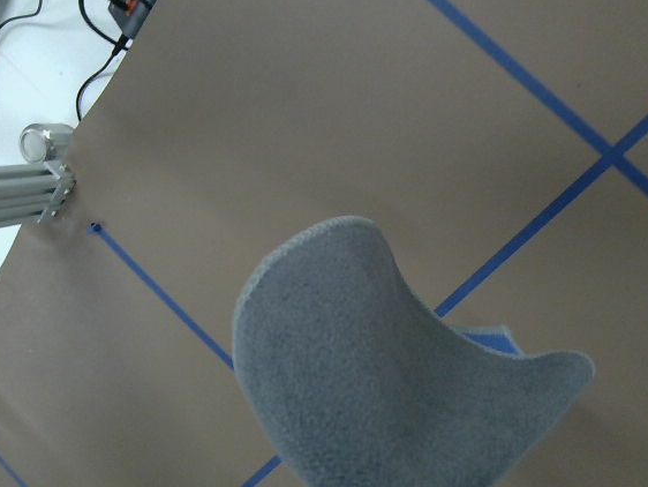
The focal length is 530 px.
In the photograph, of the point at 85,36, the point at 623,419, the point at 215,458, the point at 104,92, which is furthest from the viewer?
the point at 85,36

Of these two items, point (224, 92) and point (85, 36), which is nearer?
point (224, 92)

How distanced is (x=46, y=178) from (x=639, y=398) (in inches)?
23.27

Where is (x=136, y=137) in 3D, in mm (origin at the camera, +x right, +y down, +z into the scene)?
(-194, -109, 548)

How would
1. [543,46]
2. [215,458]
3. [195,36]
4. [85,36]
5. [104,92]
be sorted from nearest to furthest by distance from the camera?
1. [543,46]
2. [195,36]
3. [104,92]
4. [215,458]
5. [85,36]

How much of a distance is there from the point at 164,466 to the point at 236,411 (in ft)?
0.450

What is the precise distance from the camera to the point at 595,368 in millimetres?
454

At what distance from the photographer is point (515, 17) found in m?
0.421

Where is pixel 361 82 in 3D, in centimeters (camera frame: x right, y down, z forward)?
(3.2, -14.0, 46.7)

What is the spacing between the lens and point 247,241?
53.4 centimetres

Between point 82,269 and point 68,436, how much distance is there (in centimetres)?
23.3

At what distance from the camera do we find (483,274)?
467 mm

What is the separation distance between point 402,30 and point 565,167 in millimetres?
173

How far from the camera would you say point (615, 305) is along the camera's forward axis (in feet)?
1.441

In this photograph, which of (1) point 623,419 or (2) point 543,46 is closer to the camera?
(2) point 543,46

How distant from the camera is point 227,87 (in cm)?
50.6

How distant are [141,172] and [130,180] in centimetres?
1.6

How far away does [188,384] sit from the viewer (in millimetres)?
594

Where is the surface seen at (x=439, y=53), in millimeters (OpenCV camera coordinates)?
(95, -155, 443)

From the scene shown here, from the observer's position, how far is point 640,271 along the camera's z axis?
1.406 feet

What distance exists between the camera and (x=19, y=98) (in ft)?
2.341

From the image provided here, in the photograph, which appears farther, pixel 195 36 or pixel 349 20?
pixel 195 36

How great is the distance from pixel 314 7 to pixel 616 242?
318 mm
